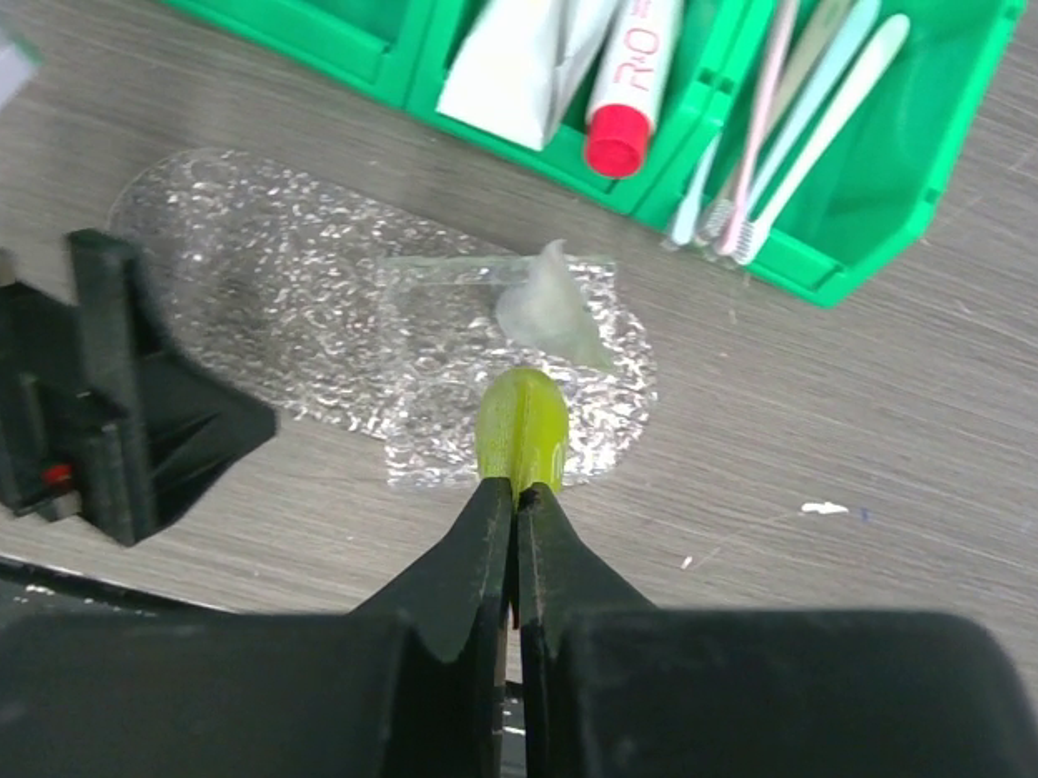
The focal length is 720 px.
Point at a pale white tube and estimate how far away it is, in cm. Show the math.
Location: (624, 107)
Edges: (598, 77), (662, 93)
Size in the image = √((662 − 598)² + (93 − 77)²) = 66 px
True size ≈ 3.0 cm
Depth = focal length × true size / size in the image = 720 × 3.0 / 66 = 32.7 cm
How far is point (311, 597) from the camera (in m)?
0.392
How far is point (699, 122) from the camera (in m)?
0.310
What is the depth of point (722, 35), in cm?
30.5
